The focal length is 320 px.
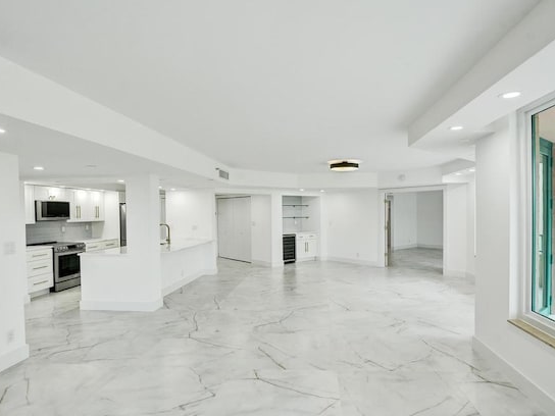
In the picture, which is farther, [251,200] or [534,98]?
[251,200]

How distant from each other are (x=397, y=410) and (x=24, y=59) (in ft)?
11.5

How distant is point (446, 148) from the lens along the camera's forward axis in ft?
12.2

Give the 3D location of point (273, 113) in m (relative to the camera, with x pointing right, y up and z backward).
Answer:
(-0.03, 0.93, -3.21)

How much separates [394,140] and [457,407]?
123 inches

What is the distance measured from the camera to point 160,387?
2.84 metres

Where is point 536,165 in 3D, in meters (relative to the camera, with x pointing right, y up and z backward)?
(2.26, 0.37, -2.70)

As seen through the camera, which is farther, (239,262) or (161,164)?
(239,262)

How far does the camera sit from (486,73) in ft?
6.35

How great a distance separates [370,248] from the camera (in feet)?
28.8

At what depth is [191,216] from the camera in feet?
26.8

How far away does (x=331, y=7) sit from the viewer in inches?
60.0

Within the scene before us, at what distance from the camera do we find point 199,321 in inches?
178

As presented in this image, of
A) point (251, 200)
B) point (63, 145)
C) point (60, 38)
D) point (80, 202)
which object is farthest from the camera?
point (251, 200)

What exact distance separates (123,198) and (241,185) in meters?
3.39

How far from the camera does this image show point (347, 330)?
13.2ft

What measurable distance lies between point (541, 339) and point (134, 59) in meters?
3.46

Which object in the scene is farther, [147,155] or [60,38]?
[147,155]

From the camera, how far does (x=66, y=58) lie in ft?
6.83

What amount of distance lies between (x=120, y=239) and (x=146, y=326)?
4684 millimetres

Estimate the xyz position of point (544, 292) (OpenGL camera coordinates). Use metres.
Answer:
(2.33, -0.73, -2.69)

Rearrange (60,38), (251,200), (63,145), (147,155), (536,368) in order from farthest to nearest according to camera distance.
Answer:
(251,200) → (147,155) → (63,145) → (536,368) → (60,38)

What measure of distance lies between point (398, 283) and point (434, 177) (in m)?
2.41
